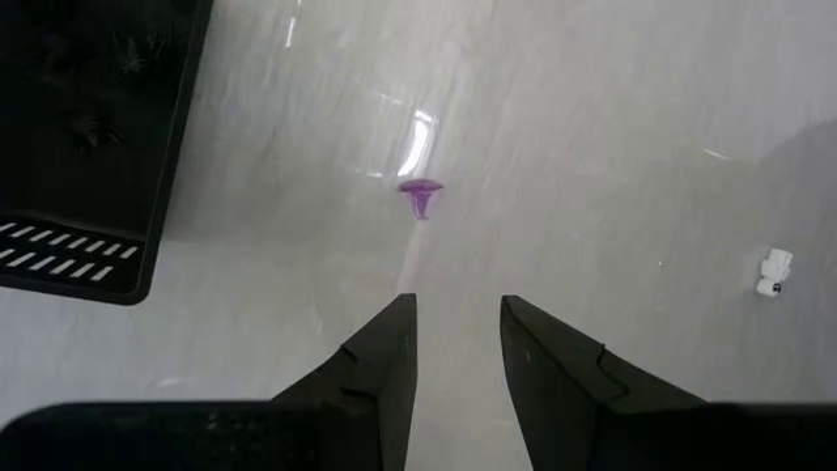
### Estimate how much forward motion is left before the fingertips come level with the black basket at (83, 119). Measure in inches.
That'd be 4in.

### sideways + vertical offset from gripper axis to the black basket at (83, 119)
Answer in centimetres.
Go 17cm to the left and 4cm up.

